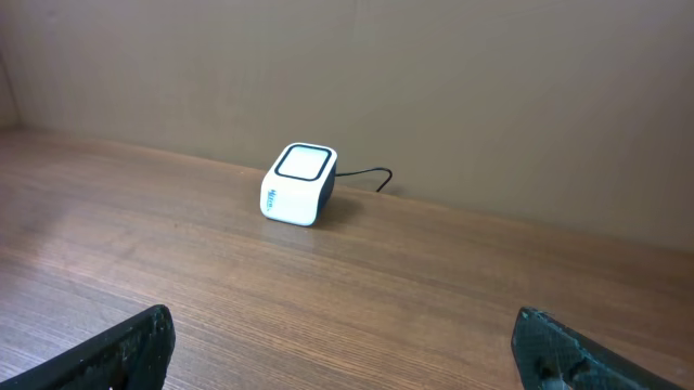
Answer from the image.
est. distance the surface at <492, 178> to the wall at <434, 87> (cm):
18
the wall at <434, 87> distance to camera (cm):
56
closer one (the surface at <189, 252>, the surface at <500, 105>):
surface at <189, 252>
